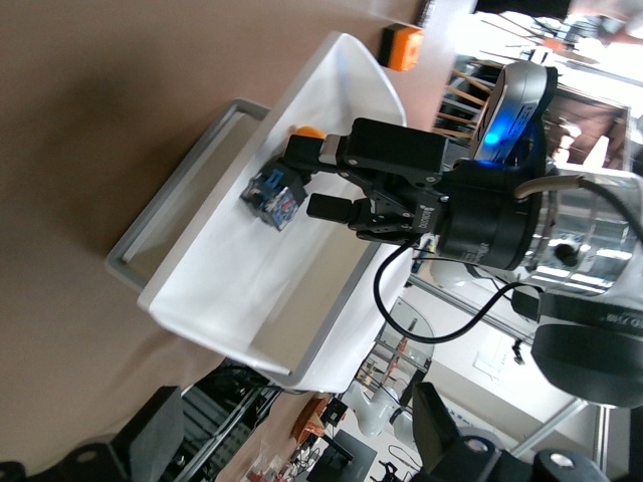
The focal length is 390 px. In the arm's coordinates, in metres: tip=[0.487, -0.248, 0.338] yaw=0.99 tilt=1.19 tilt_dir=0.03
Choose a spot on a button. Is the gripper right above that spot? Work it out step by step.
Button: at (272, 196)
Where the gripper would land: left of the picture
Error right in the picture ≈ 0.116 m
Error up in the picture ≈ -0.052 m
Picture right, in the arm's axes = (cos(yaw), sin(yaw)) = (cos(0.99), sin(0.99)) = (0.549, 0.836)
Picture up, in the arm's axes = (-sin(yaw), cos(yaw)) = (-0.836, 0.549)
Move = error right × picture right + error up × picture up = 0.116 × (0.549, 0.836) + (-0.052) × (-0.836, 0.549) = (0.107, 0.068) m
New position = tip + move = (0.487, -0.248) + (0.107, 0.068) = (0.594, -0.180) m
Length of the move = √(0.107² + 0.068²) = 0.127 m
Lined up (within 0.02 m)? 0.127 ≥ 0.02, so no
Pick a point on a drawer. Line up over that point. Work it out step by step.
Drawer: at (201, 291)
Where the gripper would land: left of the picture
Error right in the picture ≈ 0.040 m
Error up in the picture ≈ -0.118 m
Picture right, in the arm's axes = (cos(yaw), sin(yaw)) = (cos(0.99), sin(0.99)) = (0.549, 0.836)
Picture up, in the arm's axes = (-sin(yaw), cos(yaw)) = (-0.836, 0.549)
Move = error right × picture right + error up × picture up = 0.040 × (0.549, 0.836) + (-0.118) × (-0.836, 0.549) = (0.121, -0.031) m
New position = tip + move = (0.487, -0.248) + (0.121, -0.031) = (0.608, -0.279) m
Length of the move = √(0.121² + (-0.031)²) = 0.125 m
Lined up before moving (within 0.02 m)? 0.125 ≥ 0.02, so no
